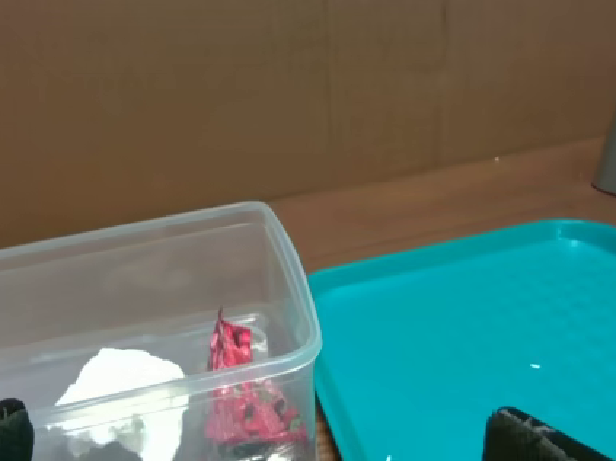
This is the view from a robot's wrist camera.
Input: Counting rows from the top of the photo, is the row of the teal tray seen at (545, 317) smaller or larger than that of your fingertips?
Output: Smaller.
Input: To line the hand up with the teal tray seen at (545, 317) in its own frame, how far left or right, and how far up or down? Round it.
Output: 21 centimetres to the right, 12 centimetres down.
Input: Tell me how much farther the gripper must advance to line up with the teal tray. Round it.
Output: Roughly 22 centimetres.
